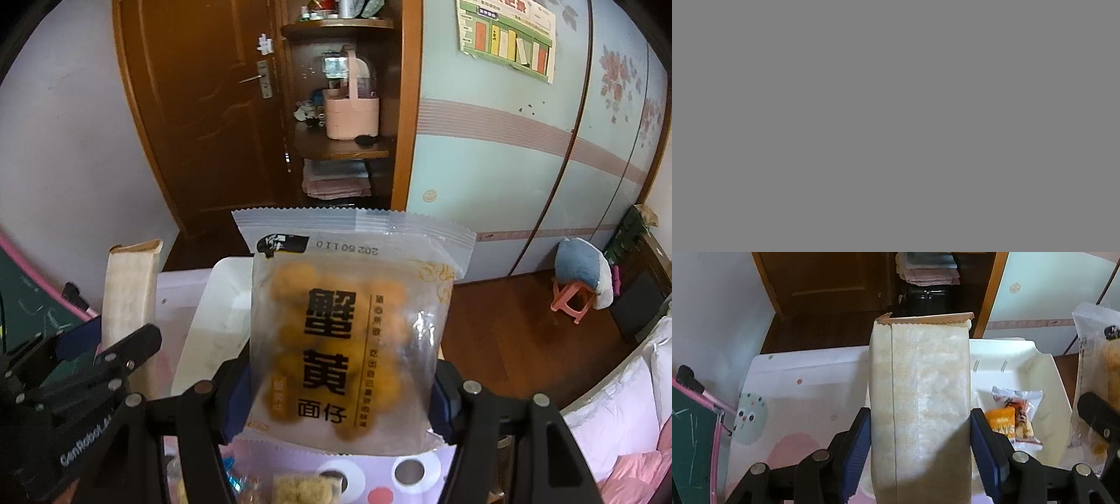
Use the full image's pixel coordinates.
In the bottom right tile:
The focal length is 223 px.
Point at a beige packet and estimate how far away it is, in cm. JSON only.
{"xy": [920, 420], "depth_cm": 10.3}
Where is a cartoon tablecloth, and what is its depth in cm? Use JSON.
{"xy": [791, 398], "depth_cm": 38.0}
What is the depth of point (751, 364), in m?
0.422
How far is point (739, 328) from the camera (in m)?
0.959
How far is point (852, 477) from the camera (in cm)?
7.3
